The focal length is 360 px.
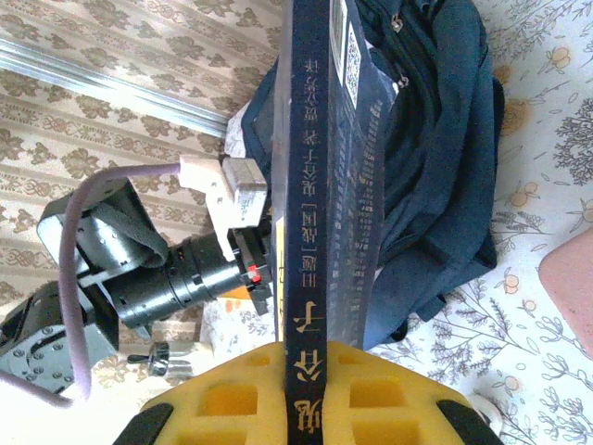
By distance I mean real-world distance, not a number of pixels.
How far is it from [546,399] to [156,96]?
2.907ft

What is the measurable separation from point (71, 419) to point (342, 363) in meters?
0.844

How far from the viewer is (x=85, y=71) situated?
76.9cm

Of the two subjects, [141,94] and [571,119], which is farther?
[141,94]

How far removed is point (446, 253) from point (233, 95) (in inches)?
27.53

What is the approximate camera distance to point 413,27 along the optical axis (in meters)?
0.300

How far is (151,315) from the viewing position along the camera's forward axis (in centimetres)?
29.8

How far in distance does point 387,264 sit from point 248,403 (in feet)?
0.727

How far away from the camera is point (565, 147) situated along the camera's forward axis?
244 mm

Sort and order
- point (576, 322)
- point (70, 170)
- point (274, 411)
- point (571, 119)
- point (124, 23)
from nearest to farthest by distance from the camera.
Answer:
point (274, 411) → point (576, 322) → point (571, 119) → point (124, 23) → point (70, 170)

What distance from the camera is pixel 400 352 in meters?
0.329

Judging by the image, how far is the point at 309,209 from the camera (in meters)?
0.068

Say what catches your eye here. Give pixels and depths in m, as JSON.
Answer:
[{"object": "navy notebook", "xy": [320, 185], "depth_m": 0.069}]

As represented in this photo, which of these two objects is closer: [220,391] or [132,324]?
[220,391]

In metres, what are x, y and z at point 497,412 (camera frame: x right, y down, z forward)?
(0.138, 0.132, 0.249)

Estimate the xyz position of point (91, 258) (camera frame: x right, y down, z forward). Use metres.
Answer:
(-0.152, 0.026, 0.263)

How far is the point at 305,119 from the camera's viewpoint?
69 mm

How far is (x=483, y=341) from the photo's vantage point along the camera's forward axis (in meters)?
0.268
